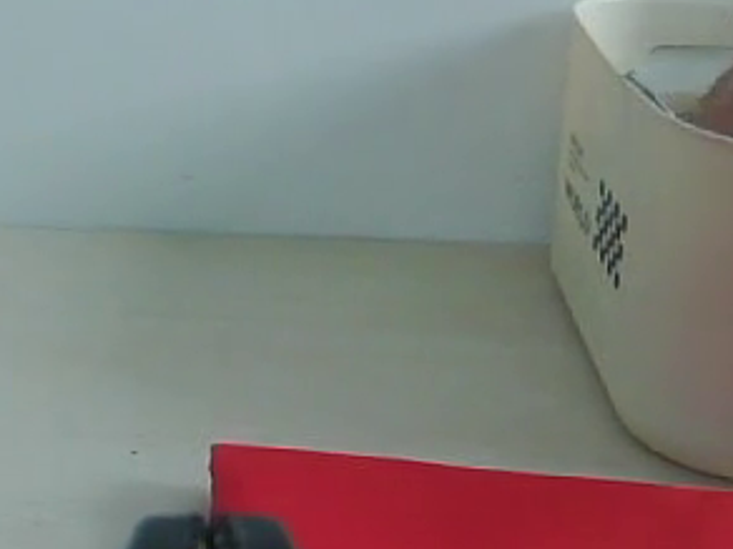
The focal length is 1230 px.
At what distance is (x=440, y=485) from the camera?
47.5cm

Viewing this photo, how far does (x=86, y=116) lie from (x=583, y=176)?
10.09 inches

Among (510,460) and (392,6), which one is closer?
(510,460)

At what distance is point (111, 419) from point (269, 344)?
9.6 centimetres

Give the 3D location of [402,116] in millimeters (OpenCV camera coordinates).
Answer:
(19, -84, 667)

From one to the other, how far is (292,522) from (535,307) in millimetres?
235

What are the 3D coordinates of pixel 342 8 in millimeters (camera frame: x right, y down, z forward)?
(-12, -136, 634)

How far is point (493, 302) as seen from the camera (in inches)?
25.26

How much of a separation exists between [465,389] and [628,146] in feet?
0.418

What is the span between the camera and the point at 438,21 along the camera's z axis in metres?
0.643

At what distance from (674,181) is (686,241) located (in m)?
0.023

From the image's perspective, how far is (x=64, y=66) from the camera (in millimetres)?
630

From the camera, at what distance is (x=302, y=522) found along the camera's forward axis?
44.7 centimetres

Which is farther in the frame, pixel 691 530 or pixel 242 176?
pixel 242 176

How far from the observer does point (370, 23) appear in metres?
0.639

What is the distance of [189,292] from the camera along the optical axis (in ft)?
2.047

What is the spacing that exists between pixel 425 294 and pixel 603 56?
155 mm

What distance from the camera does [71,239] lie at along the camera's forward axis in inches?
26.19

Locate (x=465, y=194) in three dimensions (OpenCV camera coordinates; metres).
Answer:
(0.054, -0.044, 0.693)

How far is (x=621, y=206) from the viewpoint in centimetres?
53.7
